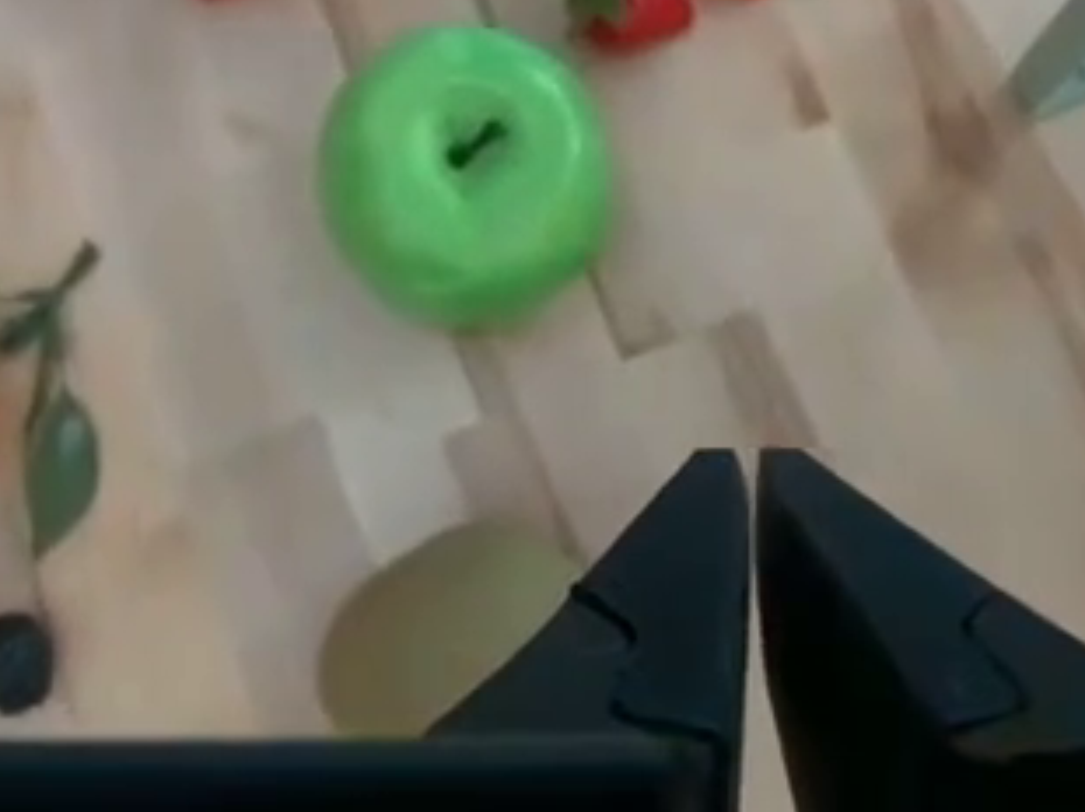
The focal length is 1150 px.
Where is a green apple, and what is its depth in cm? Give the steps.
Position in the image: (463, 148)
Edge pixels: (379, 57), (556, 292)
Apparent size = √((556 − 379)² + (292 − 57)²) = 294 px
Actual size ≈ 7.2 cm
Distance from the camera = focal length × actual size / apparent size = 1150 × 7.2 / 294 = 28.2 cm
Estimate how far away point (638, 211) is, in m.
0.340
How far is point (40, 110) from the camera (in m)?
0.336
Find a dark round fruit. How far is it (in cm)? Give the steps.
Position in the image: (5, 652)
Edge pixels: (3, 614), (3, 712)
Apparent size = 712 − 614 = 98 px
Actual size ≈ 2.5 cm
Distance from the camera = focal length × actual size / apparent size = 1150 × 2.5 / 98 = 29.3 cm
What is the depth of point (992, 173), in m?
0.348
